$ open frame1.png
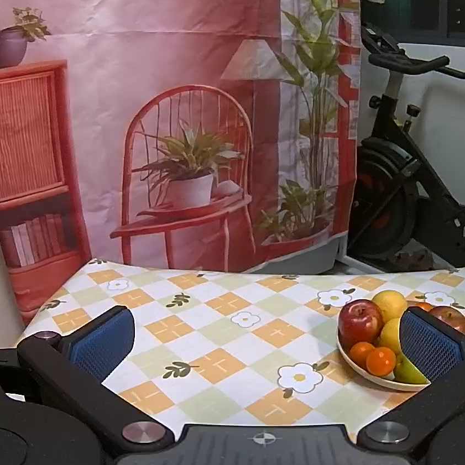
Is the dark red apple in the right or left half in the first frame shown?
right
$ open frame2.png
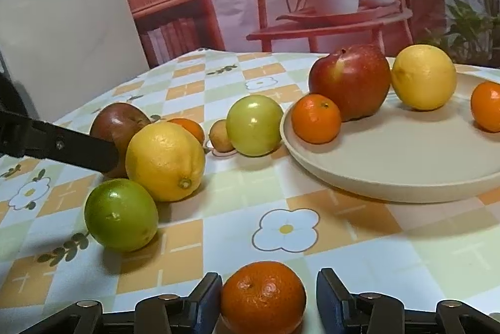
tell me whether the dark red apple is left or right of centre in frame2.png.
left
